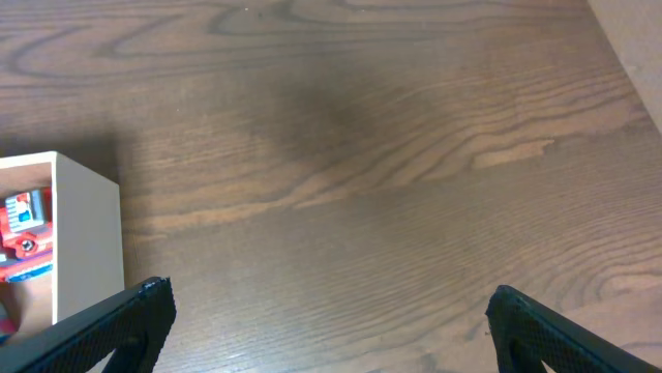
L/R of the toy near (26, 222) w.r.t. gripper:
left
gripper advance to level with the toy near (26, 222):
158 mm
